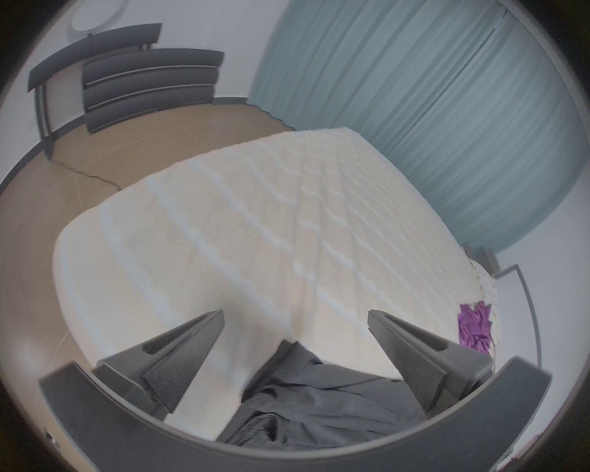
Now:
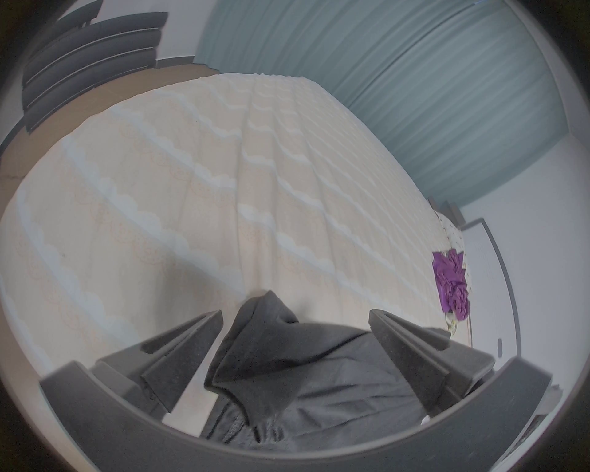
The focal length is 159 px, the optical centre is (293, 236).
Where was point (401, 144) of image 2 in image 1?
[437, 190]
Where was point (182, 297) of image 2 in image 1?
[247, 324]
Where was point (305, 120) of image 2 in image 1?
[347, 179]
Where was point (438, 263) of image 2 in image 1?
[463, 316]
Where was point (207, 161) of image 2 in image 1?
[271, 224]
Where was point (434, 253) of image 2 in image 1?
[462, 306]
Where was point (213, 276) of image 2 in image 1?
[270, 313]
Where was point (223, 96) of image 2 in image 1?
[281, 160]
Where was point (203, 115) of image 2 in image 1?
[267, 181]
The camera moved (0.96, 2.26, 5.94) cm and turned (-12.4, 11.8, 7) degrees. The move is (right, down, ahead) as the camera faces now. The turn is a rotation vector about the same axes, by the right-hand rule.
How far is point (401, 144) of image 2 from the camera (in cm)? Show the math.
In image 1: (437, 190)
Lens distortion: too large to triangulate
Depth ≈ 115.8 cm
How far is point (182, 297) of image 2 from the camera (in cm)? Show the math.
In image 1: (247, 324)
Lens distortion: too large to triangulate
Depth ≈ 9.4 cm
